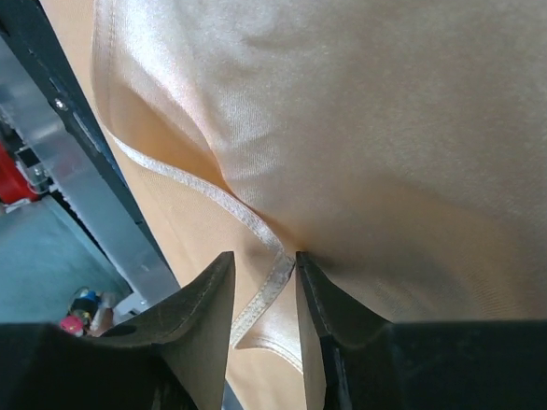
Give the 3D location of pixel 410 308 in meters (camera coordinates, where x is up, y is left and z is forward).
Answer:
(-0.033, -0.044, 0.115)

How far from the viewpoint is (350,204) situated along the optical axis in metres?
0.11

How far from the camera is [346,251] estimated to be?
0.12m

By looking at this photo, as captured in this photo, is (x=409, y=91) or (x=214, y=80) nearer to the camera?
(x=409, y=91)

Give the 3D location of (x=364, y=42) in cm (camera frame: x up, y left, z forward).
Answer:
(3.5, -2.0, 7.9)

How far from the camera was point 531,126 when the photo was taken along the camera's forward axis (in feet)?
0.20

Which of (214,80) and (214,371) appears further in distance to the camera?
(214,80)

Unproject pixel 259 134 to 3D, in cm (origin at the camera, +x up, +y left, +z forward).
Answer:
(2.3, 0.4, 12.2)

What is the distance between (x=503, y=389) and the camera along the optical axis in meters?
0.03

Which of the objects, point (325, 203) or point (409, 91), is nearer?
point (409, 91)

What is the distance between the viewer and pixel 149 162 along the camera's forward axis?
0.17 metres

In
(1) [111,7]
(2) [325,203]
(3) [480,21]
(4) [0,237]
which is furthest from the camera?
(4) [0,237]

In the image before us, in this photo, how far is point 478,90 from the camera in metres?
0.07

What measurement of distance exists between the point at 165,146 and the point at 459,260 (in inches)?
5.04

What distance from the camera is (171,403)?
61mm

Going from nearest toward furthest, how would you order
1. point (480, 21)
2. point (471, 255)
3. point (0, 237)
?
point (480, 21) → point (471, 255) → point (0, 237)

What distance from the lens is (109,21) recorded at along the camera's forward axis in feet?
0.48

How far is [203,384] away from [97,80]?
143 millimetres

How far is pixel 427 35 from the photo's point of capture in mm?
68

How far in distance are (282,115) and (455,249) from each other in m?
0.06

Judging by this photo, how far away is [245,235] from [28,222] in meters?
0.95

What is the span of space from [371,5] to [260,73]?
0.04 metres
